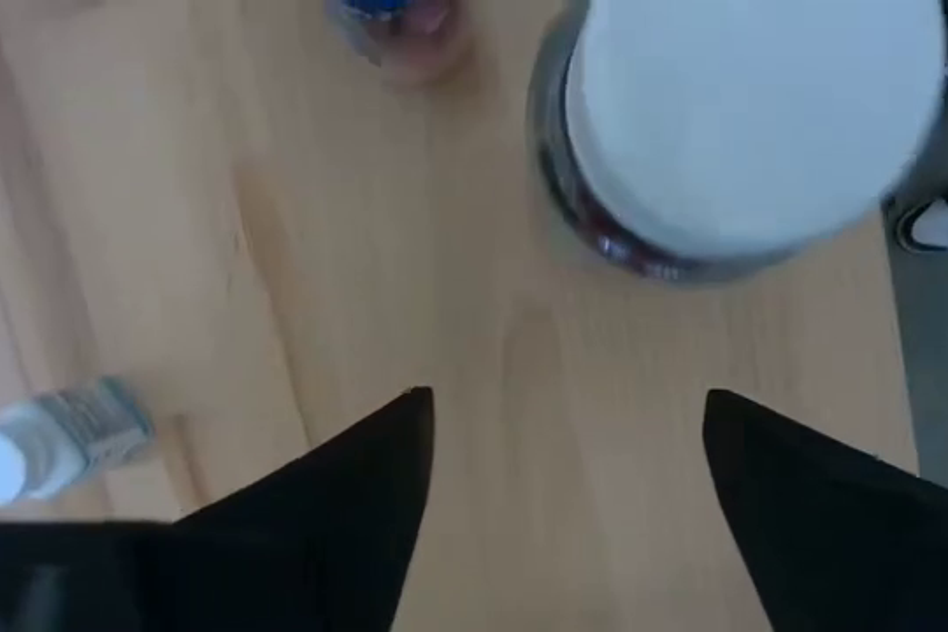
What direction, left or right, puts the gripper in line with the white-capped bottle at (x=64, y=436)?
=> Left
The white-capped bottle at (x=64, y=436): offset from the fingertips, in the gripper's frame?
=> Left: 25.1cm, down: 10.1cm, forward: 15.7cm
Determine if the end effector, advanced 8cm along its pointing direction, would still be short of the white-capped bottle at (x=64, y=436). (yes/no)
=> Yes
